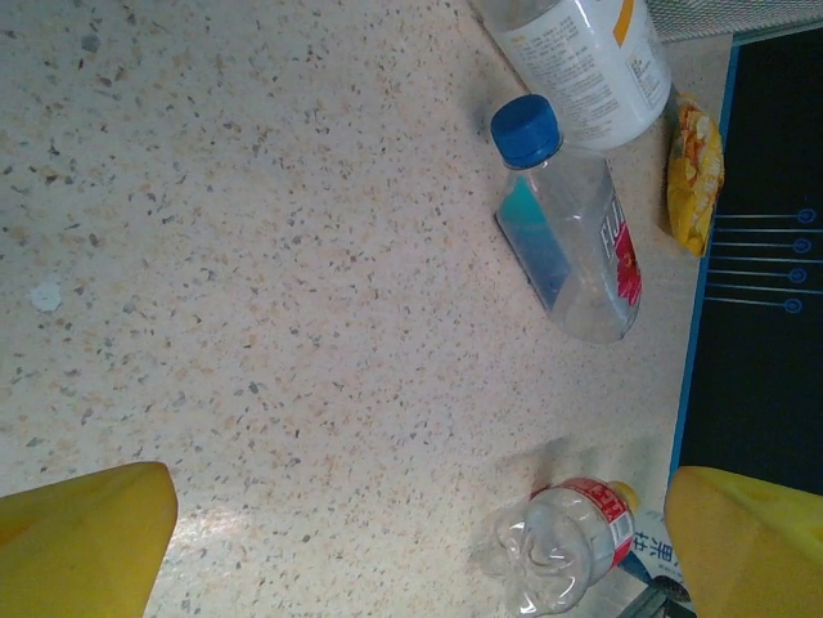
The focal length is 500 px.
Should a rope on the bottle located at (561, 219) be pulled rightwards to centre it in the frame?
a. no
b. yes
a.
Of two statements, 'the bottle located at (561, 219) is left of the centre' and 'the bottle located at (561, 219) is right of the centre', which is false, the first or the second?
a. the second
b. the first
b.
